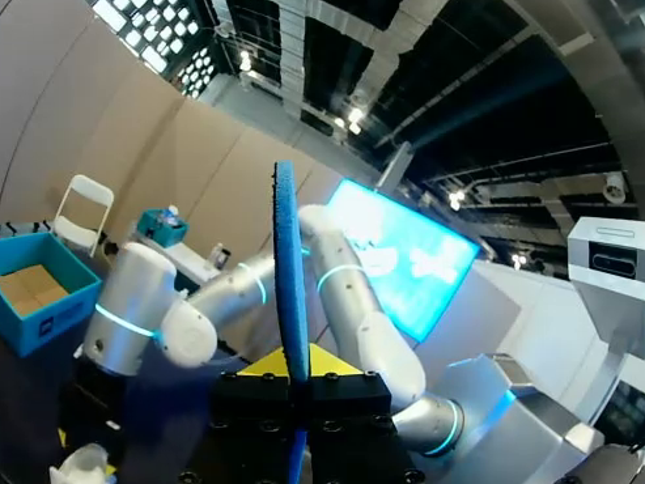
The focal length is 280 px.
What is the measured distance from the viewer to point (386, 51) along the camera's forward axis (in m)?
3.60

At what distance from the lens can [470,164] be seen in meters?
5.76

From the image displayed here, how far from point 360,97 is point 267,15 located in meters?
2.82

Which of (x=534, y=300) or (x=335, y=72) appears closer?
(x=534, y=300)

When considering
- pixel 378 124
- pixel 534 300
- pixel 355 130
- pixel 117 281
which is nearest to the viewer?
pixel 117 281

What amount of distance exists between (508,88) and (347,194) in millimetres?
3589

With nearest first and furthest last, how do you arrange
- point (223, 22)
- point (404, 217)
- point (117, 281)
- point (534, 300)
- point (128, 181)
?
1. point (117, 281)
2. point (404, 217)
3. point (534, 300)
4. point (128, 181)
5. point (223, 22)

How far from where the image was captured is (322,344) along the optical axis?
2226 millimetres

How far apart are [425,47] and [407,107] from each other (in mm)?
2053

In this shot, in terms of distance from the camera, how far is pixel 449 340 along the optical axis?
2.22 metres

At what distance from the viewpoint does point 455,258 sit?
56.90 inches

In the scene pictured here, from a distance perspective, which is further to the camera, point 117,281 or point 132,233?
point 132,233

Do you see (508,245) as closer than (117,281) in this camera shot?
No

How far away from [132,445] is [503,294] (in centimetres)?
277.6

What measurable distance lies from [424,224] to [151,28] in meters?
6.48

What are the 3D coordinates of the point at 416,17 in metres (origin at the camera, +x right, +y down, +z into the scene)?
(1.303, -2.915, 2.580)

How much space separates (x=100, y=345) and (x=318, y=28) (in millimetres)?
5899

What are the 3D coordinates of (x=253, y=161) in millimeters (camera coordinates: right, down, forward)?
(-607, -713, 2320)

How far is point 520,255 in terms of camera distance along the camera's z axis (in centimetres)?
672.3

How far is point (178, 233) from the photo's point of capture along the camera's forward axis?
191.9 centimetres

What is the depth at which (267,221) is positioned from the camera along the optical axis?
7.537 ft

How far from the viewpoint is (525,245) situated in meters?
6.55

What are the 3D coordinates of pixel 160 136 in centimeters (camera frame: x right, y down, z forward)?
(-165.8, -109.5, 235.2)
